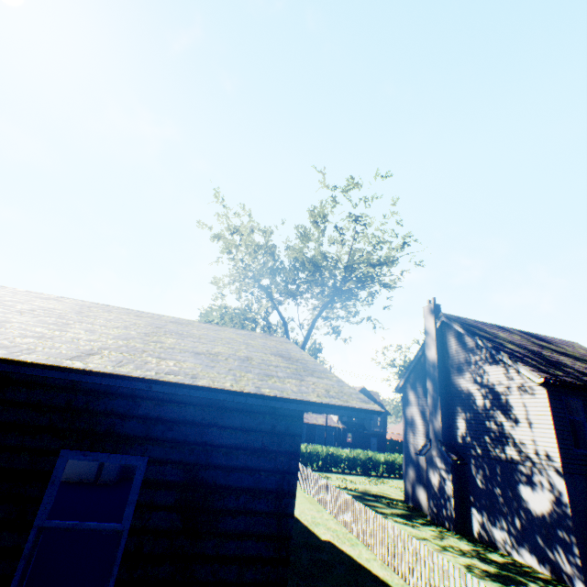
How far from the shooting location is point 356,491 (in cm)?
2034

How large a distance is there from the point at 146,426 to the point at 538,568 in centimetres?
1596

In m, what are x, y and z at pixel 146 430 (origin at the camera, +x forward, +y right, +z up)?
(4.00, -2.01, -1.87)

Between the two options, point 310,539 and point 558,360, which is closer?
point 310,539

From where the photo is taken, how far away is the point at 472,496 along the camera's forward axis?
14.4m

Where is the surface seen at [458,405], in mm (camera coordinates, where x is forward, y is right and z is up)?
(16359, 9177, -6263)

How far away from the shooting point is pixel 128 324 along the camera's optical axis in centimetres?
629

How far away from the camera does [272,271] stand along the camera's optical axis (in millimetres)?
24312

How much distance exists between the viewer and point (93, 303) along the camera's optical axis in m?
8.95

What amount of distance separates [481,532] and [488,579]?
14.6ft

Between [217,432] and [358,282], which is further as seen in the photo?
[358,282]

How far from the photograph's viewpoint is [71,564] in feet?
19.5

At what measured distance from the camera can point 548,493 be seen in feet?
37.3

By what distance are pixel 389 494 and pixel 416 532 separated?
298 inches

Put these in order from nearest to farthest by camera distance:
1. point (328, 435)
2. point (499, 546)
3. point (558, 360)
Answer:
point (499, 546) → point (558, 360) → point (328, 435)

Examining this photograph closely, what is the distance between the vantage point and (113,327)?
216 inches

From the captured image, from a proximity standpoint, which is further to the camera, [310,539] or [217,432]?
[310,539]

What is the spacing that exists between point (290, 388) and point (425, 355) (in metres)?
18.7

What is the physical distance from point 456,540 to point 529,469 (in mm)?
4673

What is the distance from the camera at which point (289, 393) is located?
138 inches

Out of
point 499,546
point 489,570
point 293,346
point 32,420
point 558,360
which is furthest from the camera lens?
point 558,360

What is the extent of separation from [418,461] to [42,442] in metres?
20.3

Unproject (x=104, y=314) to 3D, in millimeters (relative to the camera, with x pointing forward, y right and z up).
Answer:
(7070, -4563, -497)
